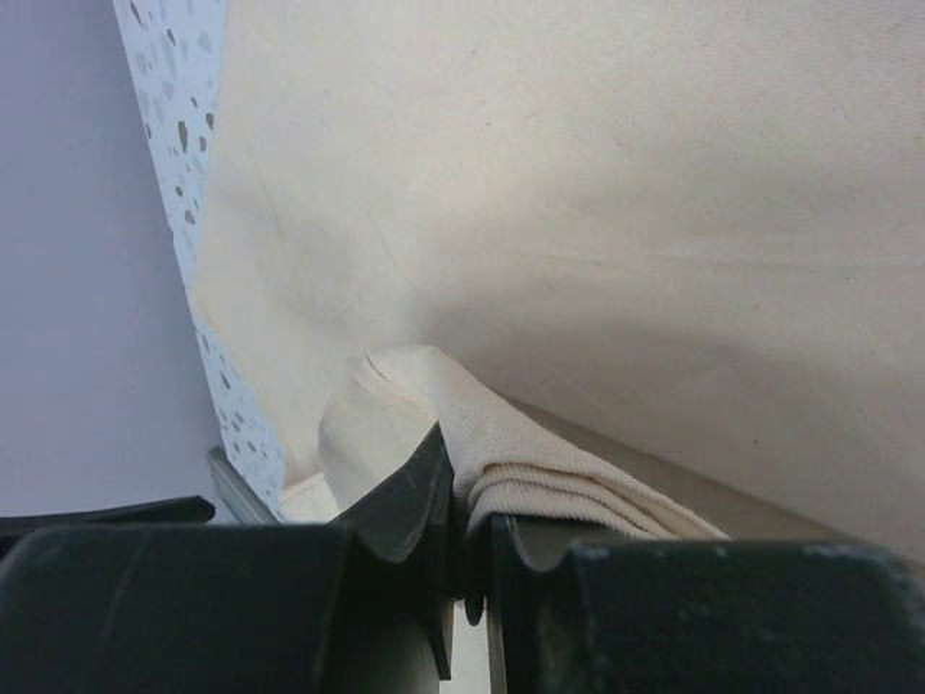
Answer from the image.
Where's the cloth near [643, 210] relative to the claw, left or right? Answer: Right
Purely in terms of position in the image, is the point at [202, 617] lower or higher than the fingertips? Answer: Lower
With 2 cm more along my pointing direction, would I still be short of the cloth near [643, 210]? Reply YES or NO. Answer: YES
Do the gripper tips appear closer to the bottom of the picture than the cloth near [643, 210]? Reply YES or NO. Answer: YES
